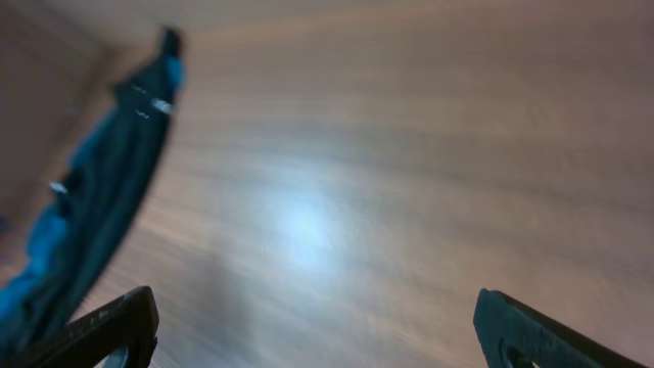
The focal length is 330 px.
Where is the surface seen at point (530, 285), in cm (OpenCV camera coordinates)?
(15.9, 7.9, 25.2)

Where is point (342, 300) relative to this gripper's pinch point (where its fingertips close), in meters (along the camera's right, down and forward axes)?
(0.018, 0.077, 0.223)

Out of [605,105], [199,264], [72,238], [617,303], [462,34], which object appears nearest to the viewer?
[617,303]

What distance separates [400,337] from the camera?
0.282 meters

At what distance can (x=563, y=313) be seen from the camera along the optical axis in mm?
237

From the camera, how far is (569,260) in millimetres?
247

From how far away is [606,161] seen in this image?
0.259m

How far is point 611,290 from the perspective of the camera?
0.230 m

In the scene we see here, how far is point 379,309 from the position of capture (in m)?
0.299

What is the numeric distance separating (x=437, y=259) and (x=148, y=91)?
22.61 inches

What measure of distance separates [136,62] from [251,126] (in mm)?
455

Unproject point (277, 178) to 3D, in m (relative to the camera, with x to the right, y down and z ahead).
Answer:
(-0.058, -0.006, 0.412)

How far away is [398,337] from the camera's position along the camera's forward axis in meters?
0.283

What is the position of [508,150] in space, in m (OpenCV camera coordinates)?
(0.166, -0.029, 0.296)

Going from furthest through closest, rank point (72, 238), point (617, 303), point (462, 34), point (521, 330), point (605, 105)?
point (72, 238) → point (462, 34) → point (605, 105) → point (617, 303) → point (521, 330)

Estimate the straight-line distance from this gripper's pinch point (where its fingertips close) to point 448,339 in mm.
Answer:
218

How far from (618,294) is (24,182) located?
3.456ft

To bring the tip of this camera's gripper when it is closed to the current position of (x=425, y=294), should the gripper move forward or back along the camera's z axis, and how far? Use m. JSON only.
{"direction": "forward", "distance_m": 0.190}

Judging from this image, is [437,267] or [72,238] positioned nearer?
[437,267]

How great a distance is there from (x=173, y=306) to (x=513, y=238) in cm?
39.2

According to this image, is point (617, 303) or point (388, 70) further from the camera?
point (388, 70)

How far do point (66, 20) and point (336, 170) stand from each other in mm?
820

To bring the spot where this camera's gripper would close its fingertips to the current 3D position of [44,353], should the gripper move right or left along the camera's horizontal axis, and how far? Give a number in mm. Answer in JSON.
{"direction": "left", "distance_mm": 49}

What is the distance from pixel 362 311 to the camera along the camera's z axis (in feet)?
1.001

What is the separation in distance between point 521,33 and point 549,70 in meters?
0.053

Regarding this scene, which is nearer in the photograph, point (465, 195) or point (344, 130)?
point (465, 195)

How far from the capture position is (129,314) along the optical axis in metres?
0.080
